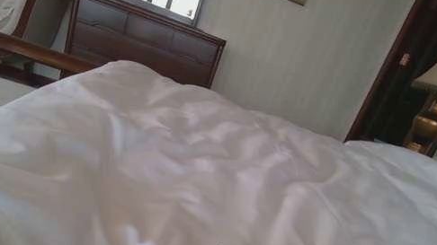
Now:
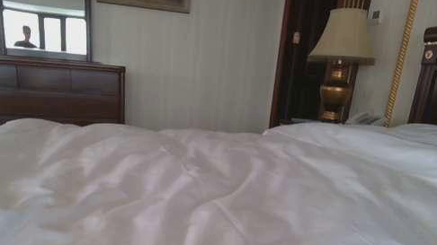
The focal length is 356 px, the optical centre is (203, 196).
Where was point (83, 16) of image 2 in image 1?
out of view
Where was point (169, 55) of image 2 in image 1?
[270, 41]
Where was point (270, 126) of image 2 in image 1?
[347, 138]
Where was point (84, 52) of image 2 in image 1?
[191, 17]
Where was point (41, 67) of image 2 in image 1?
[150, 20]
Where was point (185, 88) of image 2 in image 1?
[275, 78]
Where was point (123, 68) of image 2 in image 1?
[224, 42]
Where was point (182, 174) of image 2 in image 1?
[276, 152]
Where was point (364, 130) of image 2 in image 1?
out of view
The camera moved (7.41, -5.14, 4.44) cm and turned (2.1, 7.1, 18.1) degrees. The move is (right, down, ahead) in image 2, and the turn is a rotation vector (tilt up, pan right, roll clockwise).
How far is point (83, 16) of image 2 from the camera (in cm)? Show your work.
In image 1: out of view, so can't triangulate
Depth by eye: about 287.7 cm
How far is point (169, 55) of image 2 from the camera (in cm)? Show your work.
In image 1: (270, 41)
Lens distortion: small
Corrected for the turn = (270, 41) rotated by (-2.1, -7.1, -18.1) degrees = (177, 51)
Disparity in x = 177 - 169 = 8 px, too small to triangulate
Depth by eye: about 322.8 cm
